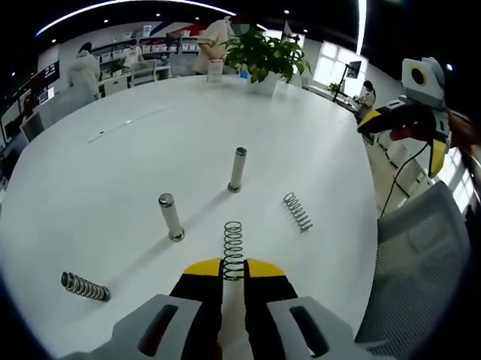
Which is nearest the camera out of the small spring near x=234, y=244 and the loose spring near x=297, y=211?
small spring
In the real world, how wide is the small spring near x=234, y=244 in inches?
0.7
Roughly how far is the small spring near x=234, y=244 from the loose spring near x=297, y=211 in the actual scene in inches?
3.6
